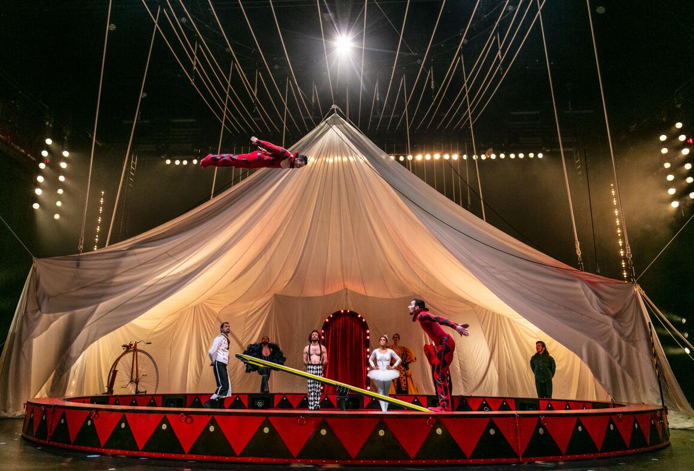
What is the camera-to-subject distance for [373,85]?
8.58 meters

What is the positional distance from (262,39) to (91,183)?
5186 millimetres

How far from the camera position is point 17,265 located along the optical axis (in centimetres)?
837

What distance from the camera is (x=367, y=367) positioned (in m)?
10.2

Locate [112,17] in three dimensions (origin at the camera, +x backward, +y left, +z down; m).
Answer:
(-7.39, 3.58, -3.34)

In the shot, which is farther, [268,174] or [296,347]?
[296,347]

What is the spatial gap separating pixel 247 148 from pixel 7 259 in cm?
505

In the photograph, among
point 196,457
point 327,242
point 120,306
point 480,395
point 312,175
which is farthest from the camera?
point 480,395

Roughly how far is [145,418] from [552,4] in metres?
7.31

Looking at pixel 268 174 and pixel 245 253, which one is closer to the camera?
pixel 268 174

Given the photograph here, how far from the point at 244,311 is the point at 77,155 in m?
4.65

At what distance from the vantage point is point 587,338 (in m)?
4.89

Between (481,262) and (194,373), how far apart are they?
7.25m

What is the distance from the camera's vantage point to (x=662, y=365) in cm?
596

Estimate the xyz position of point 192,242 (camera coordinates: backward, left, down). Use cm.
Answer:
(-525, 168, 8)

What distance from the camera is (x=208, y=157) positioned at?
455 cm

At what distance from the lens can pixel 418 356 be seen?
10.1 m

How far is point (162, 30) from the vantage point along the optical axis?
7435 mm

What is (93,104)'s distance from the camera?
30.7 ft

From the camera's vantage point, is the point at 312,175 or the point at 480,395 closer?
the point at 312,175

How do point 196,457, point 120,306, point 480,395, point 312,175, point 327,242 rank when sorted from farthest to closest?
point 480,395, point 327,242, point 312,175, point 120,306, point 196,457

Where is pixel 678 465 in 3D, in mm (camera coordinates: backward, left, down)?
(-3882, -2659, 1850)

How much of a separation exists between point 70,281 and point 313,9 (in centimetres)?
475
